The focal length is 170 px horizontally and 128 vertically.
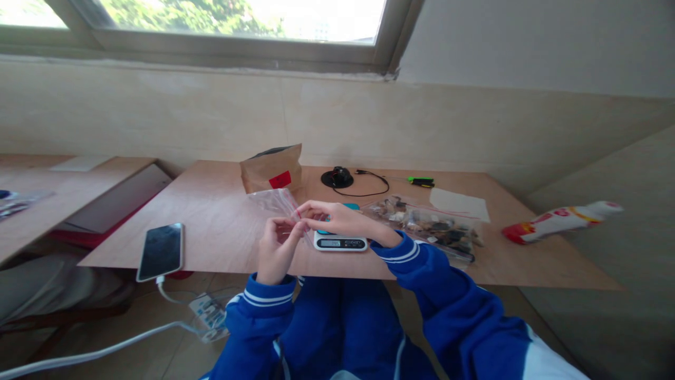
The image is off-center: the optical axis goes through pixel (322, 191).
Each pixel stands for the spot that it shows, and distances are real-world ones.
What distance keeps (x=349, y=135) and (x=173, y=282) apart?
1.21 m

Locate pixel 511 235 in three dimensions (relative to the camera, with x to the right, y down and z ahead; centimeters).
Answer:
(51.0, 15.8, 45.4)

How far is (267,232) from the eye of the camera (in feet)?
0.85

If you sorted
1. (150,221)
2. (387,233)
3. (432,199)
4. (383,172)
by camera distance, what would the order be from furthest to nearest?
(383,172)
(432,199)
(150,221)
(387,233)

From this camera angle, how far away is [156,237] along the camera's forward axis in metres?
0.42

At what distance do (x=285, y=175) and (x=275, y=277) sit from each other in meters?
0.32

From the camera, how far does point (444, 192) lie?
606mm

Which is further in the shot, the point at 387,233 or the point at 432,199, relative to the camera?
the point at 432,199

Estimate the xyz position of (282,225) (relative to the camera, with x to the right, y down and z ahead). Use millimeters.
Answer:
(-70, 80, 296)

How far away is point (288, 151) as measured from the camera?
0.42 metres

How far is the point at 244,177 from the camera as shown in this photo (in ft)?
1.36

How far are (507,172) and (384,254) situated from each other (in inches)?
34.26

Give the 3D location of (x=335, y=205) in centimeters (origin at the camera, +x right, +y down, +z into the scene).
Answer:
(2.0, 2.9, 25.9)

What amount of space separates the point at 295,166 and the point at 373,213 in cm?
30.3

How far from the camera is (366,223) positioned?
0.24 metres

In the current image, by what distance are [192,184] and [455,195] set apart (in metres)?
0.94

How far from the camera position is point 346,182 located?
620mm

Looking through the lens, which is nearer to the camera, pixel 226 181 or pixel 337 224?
pixel 337 224

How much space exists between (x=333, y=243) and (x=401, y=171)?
494 mm

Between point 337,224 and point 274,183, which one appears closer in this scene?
point 337,224

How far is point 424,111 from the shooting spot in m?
0.51

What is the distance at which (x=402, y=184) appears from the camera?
2.071ft

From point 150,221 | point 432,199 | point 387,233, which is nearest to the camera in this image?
point 387,233
